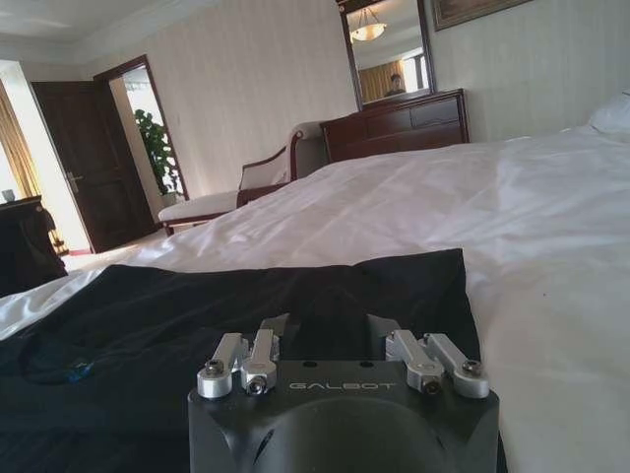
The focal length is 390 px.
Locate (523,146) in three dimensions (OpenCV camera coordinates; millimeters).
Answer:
(568, -251, 1022)

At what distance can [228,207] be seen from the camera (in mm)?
3627

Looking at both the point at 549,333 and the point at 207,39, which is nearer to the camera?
the point at 549,333

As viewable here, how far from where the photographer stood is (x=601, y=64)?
2802 millimetres

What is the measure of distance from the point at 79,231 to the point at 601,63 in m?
5.326

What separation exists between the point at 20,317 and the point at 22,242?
10.199ft

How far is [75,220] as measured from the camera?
451.6cm

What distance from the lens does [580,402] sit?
0.212 meters

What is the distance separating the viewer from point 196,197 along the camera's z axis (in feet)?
15.493

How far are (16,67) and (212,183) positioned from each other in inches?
93.35

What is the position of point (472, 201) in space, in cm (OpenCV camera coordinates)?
(26.4, -6.3, 62.8)

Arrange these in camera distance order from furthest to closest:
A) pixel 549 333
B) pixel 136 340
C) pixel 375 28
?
pixel 375 28, pixel 136 340, pixel 549 333

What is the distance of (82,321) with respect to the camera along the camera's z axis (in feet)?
1.428

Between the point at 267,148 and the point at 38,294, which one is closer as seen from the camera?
the point at 38,294

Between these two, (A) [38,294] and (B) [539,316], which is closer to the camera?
(B) [539,316]

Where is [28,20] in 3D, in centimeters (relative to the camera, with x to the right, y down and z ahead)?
(-281.6, -219.4, 380.5)

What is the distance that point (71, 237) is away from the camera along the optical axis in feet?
15.234

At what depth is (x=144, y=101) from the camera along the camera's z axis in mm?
5007

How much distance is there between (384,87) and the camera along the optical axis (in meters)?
3.427

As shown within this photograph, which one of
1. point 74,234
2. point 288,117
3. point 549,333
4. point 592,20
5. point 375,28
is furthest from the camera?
point 74,234

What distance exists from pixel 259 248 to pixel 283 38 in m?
3.626

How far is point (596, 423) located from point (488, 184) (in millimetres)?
567

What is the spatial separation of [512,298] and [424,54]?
11.138 ft
